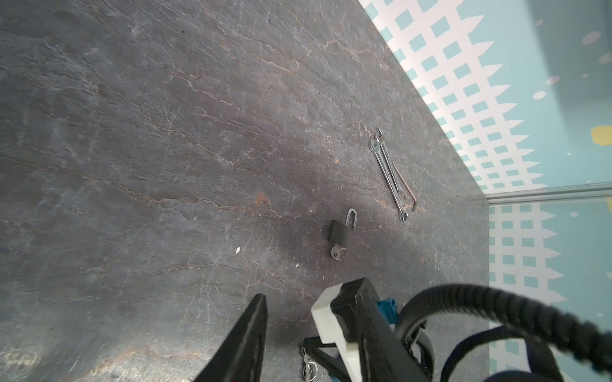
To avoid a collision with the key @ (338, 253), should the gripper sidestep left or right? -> Left
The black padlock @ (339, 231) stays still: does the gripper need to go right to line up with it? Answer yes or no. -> Yes
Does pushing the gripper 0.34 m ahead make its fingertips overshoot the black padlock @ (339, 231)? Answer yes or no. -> Yes
